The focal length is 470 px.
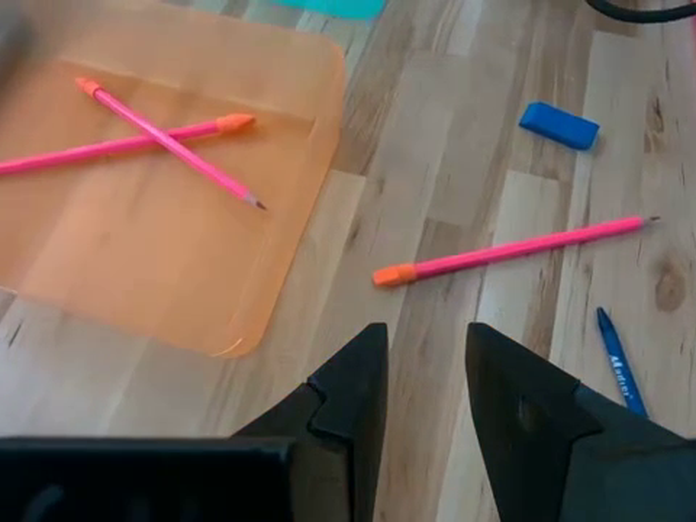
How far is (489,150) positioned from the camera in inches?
12.08

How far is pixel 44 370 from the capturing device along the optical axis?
274 mm

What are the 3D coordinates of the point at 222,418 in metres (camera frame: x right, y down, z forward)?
(-0.066, 0.084, 0.255)

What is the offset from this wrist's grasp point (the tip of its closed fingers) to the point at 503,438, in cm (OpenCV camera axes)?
(0.7, 1.1, -2.9)

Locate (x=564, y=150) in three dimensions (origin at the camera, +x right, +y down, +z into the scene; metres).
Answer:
(0.145, -0.074, 0.302)

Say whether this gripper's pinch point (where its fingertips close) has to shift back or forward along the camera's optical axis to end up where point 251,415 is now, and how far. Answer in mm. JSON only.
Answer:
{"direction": "forward", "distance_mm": 147}

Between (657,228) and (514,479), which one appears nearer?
(514,479)

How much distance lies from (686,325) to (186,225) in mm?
304

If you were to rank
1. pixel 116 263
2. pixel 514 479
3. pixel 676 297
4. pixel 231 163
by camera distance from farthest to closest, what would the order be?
pixel 231 163 > pixel 116 263 > pixel 676 297 > pixel 514 479

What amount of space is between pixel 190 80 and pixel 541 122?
0.802ft

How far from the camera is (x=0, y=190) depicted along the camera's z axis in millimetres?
318

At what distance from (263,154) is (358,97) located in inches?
3.09

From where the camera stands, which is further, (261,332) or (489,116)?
(489,116)

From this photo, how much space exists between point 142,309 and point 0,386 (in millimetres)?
83

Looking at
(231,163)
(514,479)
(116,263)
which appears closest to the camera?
(514,479)

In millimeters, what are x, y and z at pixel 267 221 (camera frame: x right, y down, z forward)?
(-49, -25, 298)

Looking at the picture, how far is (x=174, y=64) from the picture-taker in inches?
13.34

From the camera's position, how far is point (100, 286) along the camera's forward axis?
290 millimetres

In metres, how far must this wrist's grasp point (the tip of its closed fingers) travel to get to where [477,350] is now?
0.015

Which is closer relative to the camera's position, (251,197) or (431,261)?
(431,261)

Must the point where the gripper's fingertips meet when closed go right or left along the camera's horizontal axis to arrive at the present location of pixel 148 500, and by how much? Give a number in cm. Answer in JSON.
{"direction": "left", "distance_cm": 3.6}

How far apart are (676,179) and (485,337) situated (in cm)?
27.7

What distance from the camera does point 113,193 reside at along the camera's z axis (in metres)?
0.312

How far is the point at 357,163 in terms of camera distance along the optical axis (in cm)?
31.0

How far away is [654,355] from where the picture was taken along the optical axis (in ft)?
0.809

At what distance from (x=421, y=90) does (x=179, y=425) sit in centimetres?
26.2

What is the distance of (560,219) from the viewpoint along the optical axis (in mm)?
283
